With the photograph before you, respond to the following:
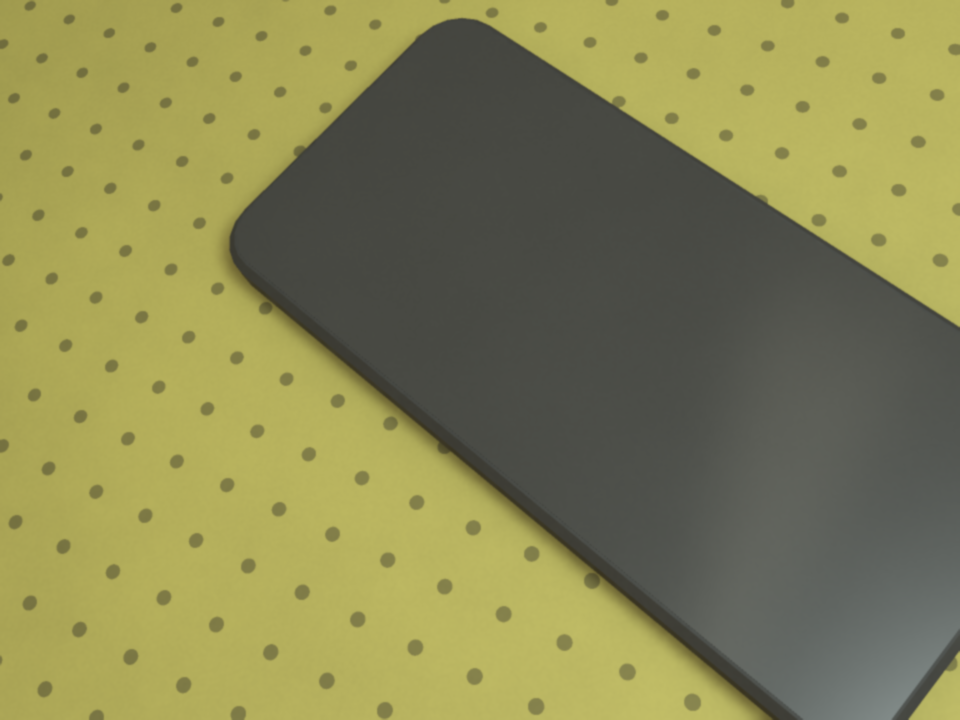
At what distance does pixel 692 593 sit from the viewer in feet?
0.584

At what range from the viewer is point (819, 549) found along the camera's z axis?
0.584 ft

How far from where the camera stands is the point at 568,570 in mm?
190

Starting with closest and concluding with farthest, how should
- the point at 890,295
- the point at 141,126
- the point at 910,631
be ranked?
1. the point at 910,631
2. the point at 890,295
3. the point at 141,126

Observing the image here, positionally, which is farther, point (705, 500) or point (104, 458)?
point (104, 458)

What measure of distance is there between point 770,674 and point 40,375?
143 millimetres

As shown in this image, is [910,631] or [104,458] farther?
[104,458]

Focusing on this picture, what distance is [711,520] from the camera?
7.17 inches

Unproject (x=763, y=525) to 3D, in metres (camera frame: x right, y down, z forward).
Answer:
(0.045, 0.026, 0.181)

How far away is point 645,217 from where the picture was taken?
204 mm

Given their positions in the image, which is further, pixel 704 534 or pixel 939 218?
pixel 939 218

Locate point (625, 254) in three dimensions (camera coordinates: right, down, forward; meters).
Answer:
(0.026, -0.019, 0.202)

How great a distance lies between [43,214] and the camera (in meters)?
0.233

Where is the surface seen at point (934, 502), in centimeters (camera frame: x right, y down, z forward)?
(7.1, 2.2, 17.8)

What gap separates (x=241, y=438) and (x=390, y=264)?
4.2 centimetres

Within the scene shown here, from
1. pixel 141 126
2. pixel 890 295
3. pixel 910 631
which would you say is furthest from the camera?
pixel 141 126

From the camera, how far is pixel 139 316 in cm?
22.0

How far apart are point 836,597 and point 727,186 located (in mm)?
74

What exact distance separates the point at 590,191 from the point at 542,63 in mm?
30

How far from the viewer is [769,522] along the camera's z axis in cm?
18.1

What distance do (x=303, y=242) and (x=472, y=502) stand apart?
5.8 centimetres

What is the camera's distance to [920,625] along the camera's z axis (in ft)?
0.563

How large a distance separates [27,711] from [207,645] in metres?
0.033
